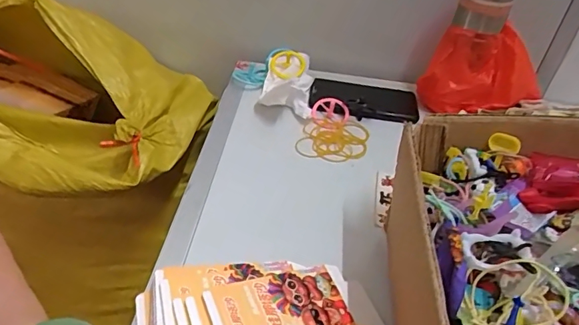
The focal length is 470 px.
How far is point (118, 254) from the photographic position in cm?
78.1

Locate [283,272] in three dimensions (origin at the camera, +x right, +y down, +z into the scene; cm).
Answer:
(-0.5, 9.8, 41.8)

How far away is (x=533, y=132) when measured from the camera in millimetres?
422

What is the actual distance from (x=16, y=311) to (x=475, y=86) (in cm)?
56.6

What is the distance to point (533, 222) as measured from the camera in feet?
1.177

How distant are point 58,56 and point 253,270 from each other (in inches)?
24.82

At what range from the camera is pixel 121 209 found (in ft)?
2.473

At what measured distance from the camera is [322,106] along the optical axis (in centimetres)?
65.4

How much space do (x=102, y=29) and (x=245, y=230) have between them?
1.131 feet

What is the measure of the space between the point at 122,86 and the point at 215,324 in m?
0.370

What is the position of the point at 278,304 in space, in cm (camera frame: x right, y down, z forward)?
(-0.9, 11.7, 38.5)

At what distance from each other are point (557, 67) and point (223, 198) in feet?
1.779

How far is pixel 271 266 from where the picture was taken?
422 mm

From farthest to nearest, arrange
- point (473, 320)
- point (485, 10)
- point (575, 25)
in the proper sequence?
point (575, 25), point (485, 10), point (473, 320)

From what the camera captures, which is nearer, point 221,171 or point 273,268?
point 273,268

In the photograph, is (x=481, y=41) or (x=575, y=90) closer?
(x=481, y=41)

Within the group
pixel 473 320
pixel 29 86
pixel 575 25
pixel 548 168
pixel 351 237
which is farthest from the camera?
pixel 29 86

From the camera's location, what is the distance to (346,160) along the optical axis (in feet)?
1.916

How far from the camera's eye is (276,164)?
24.33 inches

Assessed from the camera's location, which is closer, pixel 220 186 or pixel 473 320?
pixel 473 320

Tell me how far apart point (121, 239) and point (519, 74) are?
65.7 cm

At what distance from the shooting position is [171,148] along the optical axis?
630mm

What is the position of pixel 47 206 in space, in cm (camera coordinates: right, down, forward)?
(-40.0, 7.3, 76.9)
